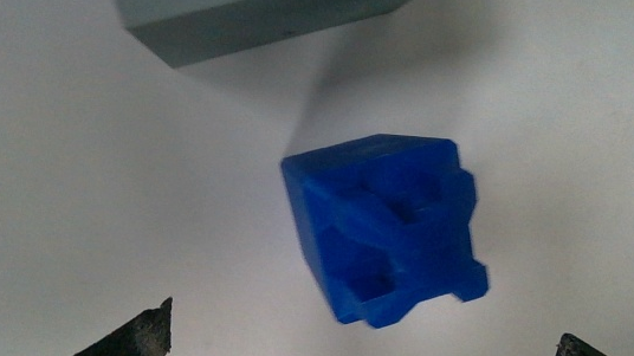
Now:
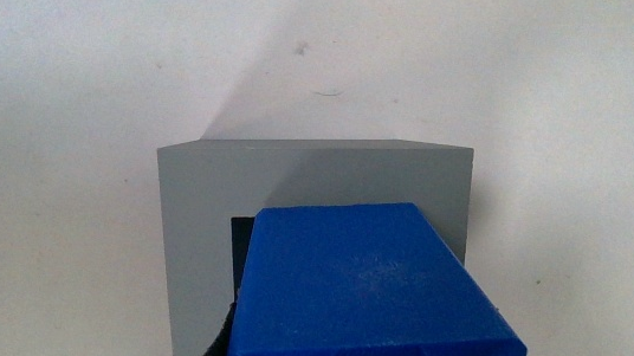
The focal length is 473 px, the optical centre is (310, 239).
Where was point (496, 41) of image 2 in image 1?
out of view
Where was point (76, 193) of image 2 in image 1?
out of view
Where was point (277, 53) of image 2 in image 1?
out of view
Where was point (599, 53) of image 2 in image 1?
out of view
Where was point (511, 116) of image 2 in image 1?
out of view
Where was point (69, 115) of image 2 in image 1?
out of view
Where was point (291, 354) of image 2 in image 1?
moved
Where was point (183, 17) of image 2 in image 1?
out of view
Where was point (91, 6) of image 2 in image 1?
out of view
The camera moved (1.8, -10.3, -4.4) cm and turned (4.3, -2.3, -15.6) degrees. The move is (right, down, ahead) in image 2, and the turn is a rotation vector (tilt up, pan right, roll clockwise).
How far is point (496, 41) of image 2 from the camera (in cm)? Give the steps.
Match in image 1: out of view, so can't triangulate
Depth by eye ≈ 20.7 cm
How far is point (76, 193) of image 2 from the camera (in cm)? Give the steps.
Match in image 1: out of view, so can't triangulate
Depth by eye ≈ 20.1 cm
